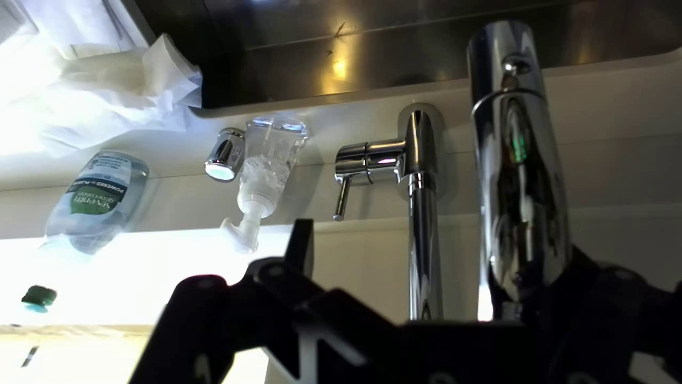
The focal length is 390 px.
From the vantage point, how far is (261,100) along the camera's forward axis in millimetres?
530

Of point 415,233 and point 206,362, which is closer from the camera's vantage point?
point 206,362

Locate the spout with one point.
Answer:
[519,175]

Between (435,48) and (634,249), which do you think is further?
(435,48)

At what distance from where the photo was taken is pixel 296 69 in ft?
1.835

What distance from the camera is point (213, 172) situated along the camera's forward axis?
0.491 m

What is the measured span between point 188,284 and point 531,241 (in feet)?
0.357

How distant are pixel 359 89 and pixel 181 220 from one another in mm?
298

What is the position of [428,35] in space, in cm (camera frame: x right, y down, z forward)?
(11.8, -22.0, 54.4)

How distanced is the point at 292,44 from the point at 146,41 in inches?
8.96

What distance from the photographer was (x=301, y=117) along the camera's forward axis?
48.7 cm

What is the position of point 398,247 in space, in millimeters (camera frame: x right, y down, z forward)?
(65, 64, 468)

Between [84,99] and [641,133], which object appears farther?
[641,133]

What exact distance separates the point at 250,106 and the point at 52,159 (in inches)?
13.25

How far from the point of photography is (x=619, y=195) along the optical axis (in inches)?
17.01

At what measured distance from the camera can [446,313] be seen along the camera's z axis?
1.346ft

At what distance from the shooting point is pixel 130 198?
1.765 ft

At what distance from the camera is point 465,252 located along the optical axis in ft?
1.478
